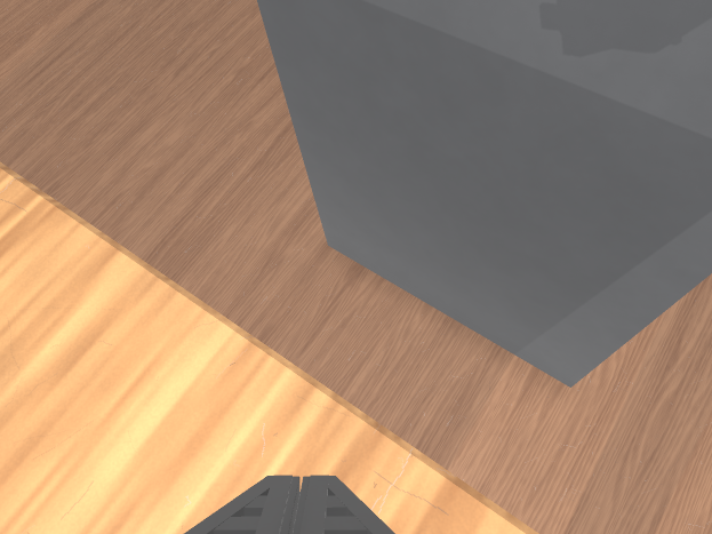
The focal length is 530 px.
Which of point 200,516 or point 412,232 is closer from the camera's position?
point 200,516

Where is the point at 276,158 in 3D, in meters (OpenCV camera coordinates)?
(-0.185, -0.251, 1.225)

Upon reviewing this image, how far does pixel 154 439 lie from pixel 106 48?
5.150 feet

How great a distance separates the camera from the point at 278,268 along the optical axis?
1.103 metres

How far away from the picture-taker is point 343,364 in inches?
39.50

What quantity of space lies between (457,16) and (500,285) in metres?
0.441

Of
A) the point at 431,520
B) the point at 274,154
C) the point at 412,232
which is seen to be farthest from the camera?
the point at 274,154

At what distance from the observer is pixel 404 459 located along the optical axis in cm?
13.3

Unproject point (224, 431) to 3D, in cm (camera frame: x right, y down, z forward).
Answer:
(-3.4, 4.3, 13.9)

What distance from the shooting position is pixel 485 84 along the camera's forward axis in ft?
1.596

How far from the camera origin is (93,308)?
0.158 meters

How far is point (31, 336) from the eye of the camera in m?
0.156

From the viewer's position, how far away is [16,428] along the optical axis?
145 mm

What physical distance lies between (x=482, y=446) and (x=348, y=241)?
1.450 ft

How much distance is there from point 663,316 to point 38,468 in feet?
3.522

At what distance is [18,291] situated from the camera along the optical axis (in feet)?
0.536

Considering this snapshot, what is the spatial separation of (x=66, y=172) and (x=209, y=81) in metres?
0.409

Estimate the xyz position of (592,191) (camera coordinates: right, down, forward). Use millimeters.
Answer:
(230, -73, 516)

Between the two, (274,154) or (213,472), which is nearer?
(213,472)

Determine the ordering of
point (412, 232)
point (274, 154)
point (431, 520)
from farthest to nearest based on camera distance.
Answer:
point (274, 154) > point (412, 232) > point (431, 520)

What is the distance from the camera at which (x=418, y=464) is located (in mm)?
132

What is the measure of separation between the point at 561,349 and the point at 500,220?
0.307 metres
